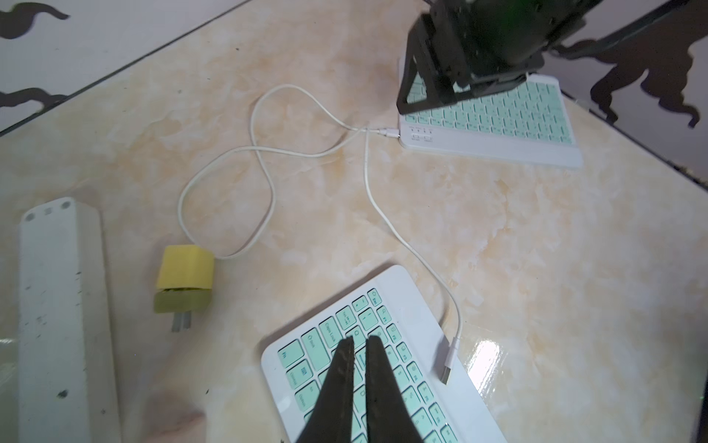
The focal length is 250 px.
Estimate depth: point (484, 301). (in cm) 25.2
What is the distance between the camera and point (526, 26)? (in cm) 16.4
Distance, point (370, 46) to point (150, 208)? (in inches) 13.4
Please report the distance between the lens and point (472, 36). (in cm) 18.5
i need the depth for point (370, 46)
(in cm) 36.4
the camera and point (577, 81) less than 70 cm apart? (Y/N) Y.
